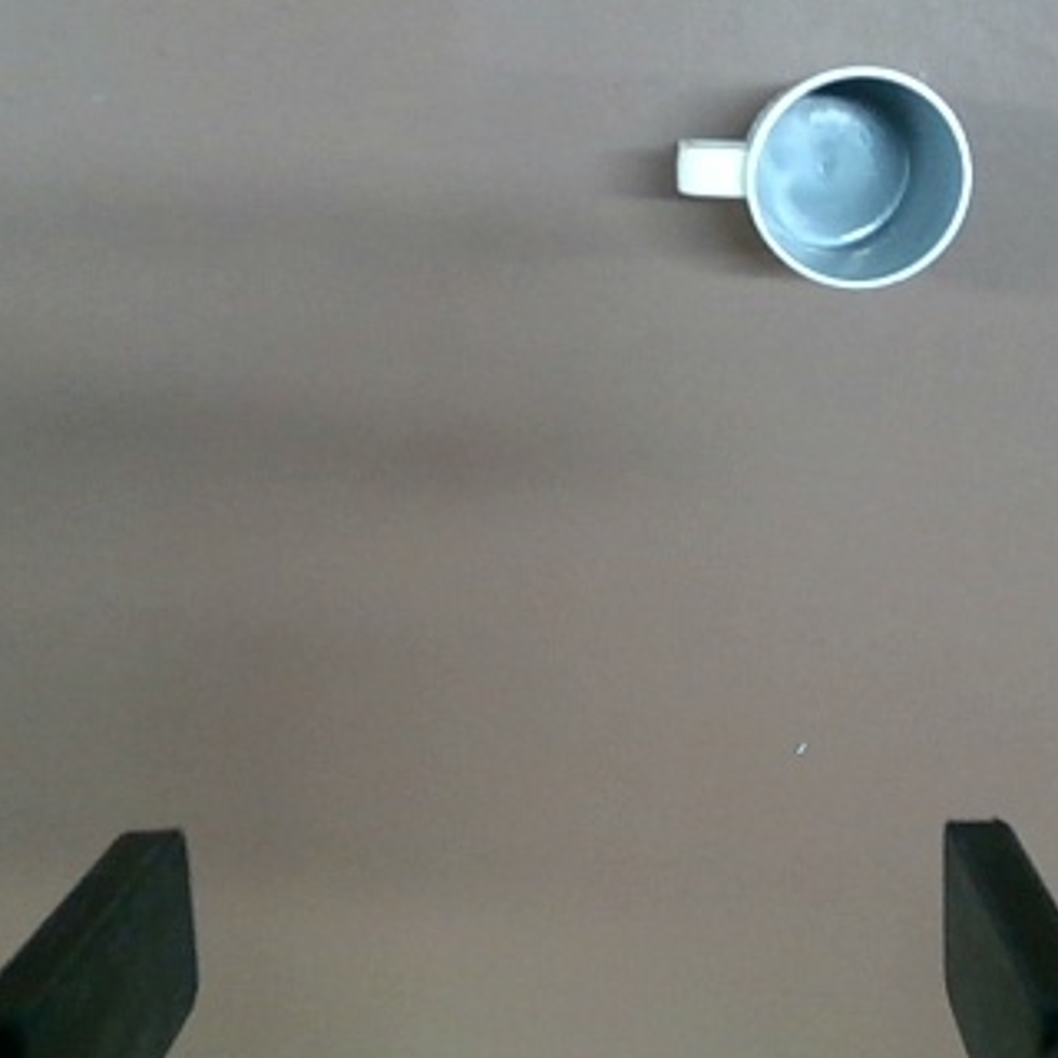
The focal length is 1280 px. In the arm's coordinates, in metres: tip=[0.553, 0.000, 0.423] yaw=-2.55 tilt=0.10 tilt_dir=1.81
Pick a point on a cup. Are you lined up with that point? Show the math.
Cup: pixel (851, 173)
Going straight down, the gripper lands at: (654, 315)
Gap right in the picture ~ 0.087 m
Gap up in the picture ~ 0.063 m
Picture right, in the arm's axes = (cos(yaw), sin(yaw)) = (cos(-2.55), sin(-2.55)) = (-0.830, -0.558)
Picture up, in the arm's axes = (-sin(yaw), cos(yaw)) = (0.558, -0.830)
Move = gap right * picture right + gap up * picture up = 0.087 * (-0.830, -0.558) + 0.063 * (0.558, -0.830) = (-0.037, -0.101) m
Target = tip + move = (0.553, 0.000) + (-0.037, -0.101) = (0.516, -0.101) m
Distance to move = sqrt((-0.037)**2 + (-0.101)**2) = 0.108 m
Lined up (within 0.02 m)? 0.108 >= 0.02, so no
